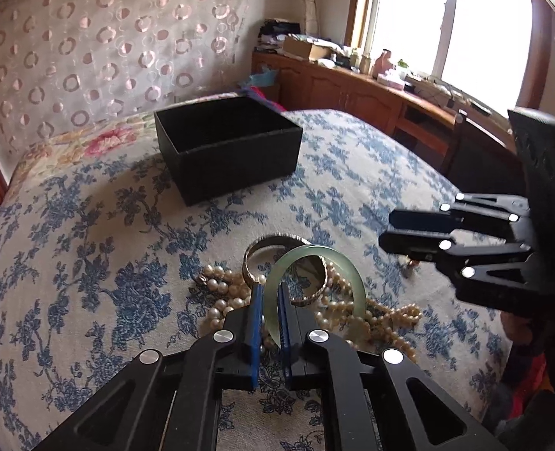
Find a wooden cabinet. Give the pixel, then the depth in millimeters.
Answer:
(349, 90), 1277 millimeters

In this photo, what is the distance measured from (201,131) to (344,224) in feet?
0.688

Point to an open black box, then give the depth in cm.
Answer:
(228,148), 19.2 cm

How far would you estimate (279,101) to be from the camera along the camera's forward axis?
180.3 centimetres

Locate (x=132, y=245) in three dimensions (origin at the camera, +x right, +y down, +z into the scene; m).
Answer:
(-0.121, 0.017, 0.173)

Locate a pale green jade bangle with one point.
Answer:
(323, 252)

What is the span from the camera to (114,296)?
0.140 metres

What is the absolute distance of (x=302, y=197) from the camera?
0.783 feet

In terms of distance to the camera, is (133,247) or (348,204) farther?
(348,204)

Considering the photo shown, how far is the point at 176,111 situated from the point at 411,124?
123.9 centimetres

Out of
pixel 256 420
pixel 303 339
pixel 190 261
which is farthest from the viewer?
pixel 190 261

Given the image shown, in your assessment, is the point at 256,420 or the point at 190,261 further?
the point at 190,261

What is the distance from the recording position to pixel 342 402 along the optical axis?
1.93 inches

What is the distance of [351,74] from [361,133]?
117.1 cm

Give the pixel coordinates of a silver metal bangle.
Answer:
[258,244]

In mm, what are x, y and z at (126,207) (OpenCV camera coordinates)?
(-148, -18, 202)

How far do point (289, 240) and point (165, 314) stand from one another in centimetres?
10.9

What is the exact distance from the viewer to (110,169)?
0.243m

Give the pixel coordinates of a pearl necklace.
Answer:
(384, 317)

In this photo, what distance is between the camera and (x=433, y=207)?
0.864 feet

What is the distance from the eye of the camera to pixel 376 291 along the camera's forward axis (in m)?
0.171

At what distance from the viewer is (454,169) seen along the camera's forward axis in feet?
2.159
